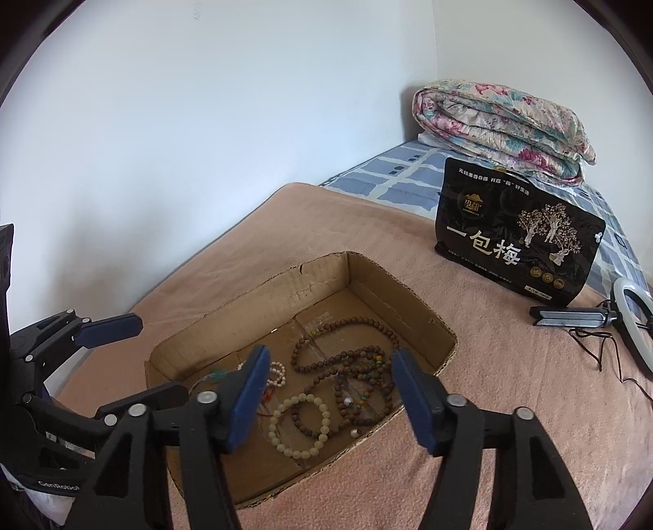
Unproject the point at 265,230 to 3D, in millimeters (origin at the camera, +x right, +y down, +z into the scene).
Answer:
(-113, -94, 436)

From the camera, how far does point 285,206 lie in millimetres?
479

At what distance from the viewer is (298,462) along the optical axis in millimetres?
177

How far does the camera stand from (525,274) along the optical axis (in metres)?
0.257

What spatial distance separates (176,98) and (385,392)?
49.2cm

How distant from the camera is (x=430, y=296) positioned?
0.987ft

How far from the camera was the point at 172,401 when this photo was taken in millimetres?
103

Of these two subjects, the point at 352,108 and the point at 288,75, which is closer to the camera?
the point at 288,75

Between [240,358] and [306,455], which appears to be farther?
[240,358]

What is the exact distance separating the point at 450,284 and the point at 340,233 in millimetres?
194

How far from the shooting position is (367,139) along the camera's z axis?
69.8 centimetres

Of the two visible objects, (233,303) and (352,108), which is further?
(352,108)

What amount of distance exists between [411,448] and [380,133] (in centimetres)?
86.8

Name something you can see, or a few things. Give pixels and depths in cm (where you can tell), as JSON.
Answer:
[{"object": "shallow cardboard box", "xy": [265, 294], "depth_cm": 26.1}, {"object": "black snack bag", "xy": [514, 241], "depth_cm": 25.3}, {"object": "pale bead bracelet", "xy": [302, 424]}]

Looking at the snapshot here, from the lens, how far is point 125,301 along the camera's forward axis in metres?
0.333

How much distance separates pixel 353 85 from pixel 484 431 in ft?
2.524

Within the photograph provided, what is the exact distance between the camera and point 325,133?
1.815 ft

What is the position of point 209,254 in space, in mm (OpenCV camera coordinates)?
(-208, -50, 403)
